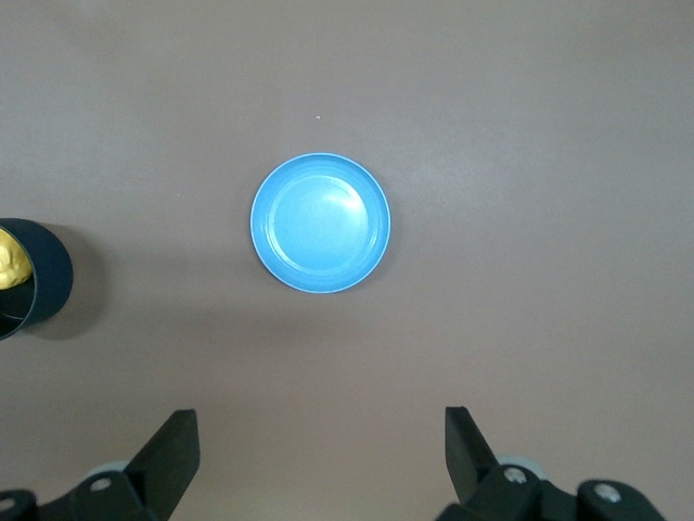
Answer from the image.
- estimated depth of pixel (112, 263) (centimetres): 62.3
- viewer distance to the plate (centimetres): 60.7
